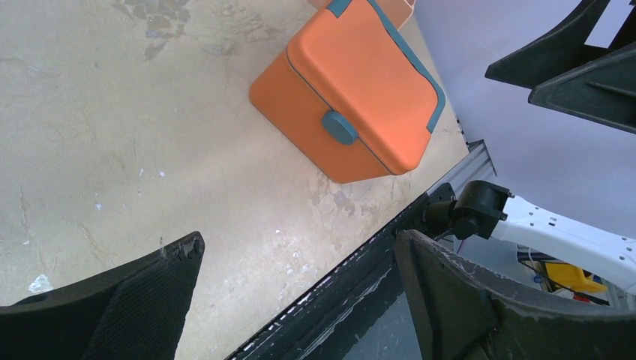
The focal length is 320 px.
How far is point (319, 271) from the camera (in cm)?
48.0
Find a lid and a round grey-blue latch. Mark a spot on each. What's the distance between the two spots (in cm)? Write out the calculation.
Lid: pixel (352, 56), depth: about 36.4 cm
Round grey-blue latch: pixel (337, 124), depth: about 37.2 cm
Gap in the image plane: about 7.7 cm
Depth gap = 37.2 - 36.4 = 0.8 cm
Distance = sqrt(gap in the image plane^2 + depth gap^2) = sqrt(7.7^2 + 0.8^2) = 7.7 cm
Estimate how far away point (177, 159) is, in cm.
38.7
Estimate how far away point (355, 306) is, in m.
0.500
